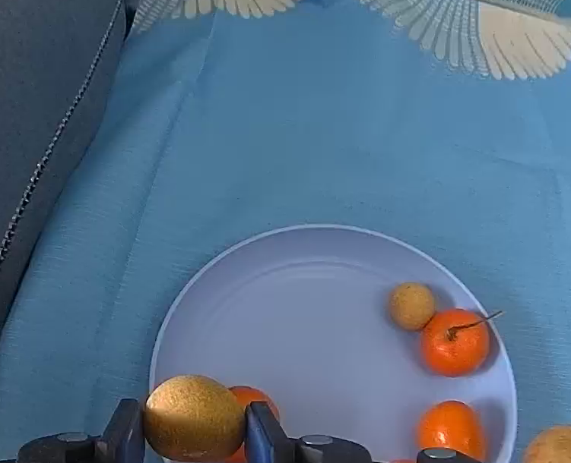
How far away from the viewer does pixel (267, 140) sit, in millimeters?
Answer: 406
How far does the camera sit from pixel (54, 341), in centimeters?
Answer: 27.5
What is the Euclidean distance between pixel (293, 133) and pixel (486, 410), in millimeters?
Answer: 235
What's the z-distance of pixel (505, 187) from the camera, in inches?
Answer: 16.5
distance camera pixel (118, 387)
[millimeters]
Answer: 278
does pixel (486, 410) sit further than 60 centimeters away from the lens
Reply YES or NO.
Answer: NO.
